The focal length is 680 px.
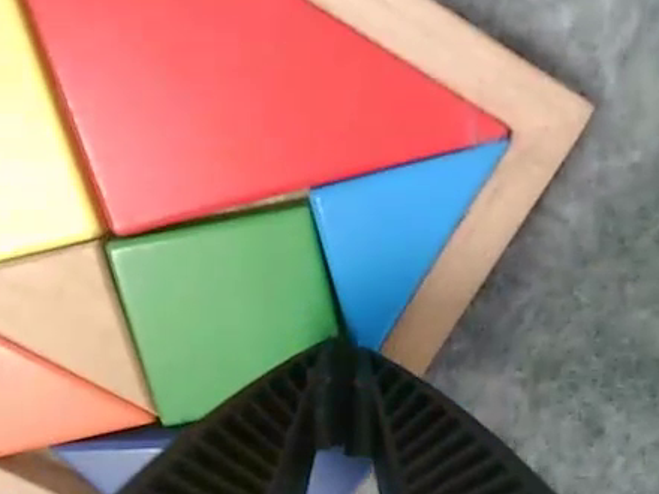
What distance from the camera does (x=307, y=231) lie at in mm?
119

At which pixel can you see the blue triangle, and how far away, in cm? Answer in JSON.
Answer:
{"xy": [390, 235], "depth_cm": 11.9}

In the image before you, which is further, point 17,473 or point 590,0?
point 17,473

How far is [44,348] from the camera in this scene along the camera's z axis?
12.8 cm

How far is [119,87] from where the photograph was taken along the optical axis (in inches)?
4.53

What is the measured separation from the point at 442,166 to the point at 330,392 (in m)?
0.043

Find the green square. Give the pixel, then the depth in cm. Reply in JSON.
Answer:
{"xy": [225, 304], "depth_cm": 12.3}

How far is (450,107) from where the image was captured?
0.371 feet

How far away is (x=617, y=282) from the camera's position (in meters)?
0.130

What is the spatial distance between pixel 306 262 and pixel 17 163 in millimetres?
51

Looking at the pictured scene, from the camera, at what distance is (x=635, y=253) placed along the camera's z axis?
0.421 feet

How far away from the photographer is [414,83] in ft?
0.369

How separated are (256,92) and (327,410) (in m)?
0.054

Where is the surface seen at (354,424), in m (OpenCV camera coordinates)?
(0.004, 0.030, 0.115)

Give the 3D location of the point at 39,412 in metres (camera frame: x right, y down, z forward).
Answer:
(-0.054, 0.031, 0.131)

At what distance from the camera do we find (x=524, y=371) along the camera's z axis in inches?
5.35

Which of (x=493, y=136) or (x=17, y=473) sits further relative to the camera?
(x=17, y=473)

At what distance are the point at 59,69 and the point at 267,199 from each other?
0.039 metres
